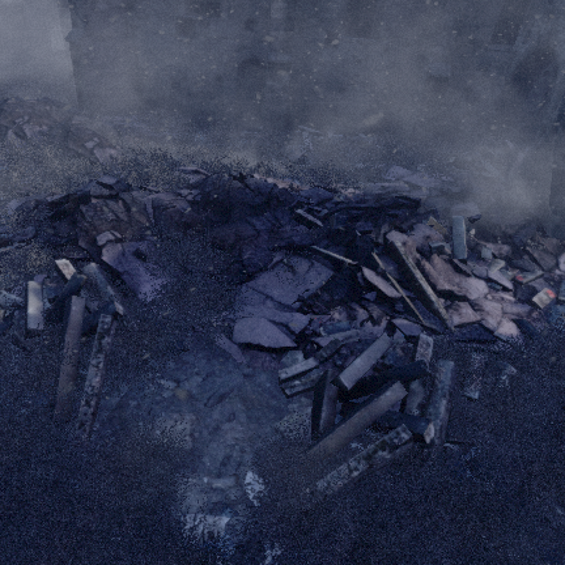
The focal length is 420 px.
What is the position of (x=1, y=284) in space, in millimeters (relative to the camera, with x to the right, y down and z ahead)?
(-3897, 33, 5646)

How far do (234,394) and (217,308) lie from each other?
4.39 feet

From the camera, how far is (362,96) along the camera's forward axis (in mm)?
13034

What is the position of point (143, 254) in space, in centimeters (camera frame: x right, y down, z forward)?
(-215, -42, 635)

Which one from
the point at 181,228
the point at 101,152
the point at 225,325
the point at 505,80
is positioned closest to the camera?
the point at 225,325

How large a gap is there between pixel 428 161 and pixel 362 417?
9.13 metres

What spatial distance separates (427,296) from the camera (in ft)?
21.2

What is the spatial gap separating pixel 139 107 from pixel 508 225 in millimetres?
10727

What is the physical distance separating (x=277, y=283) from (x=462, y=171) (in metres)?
7.07

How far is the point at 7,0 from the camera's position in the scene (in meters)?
17.9

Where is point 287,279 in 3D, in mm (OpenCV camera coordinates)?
(60, -42, 6539)

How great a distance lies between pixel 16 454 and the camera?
12.4 ft

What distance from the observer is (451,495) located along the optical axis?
3909 mm

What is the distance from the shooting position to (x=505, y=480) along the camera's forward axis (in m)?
4.14

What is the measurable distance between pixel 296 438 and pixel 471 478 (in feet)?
5.56

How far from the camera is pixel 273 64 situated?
36.2ft

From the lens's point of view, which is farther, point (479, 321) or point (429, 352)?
point (479, 321)

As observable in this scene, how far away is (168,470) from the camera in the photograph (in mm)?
3999

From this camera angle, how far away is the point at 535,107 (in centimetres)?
1354

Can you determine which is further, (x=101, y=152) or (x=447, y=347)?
(x=101, y=152)

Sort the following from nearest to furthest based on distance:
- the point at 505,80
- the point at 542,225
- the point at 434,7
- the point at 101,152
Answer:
the point at 542,225, the point at 101,152, the point at 434,7, the point at 505,80

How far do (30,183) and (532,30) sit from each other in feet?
43.8
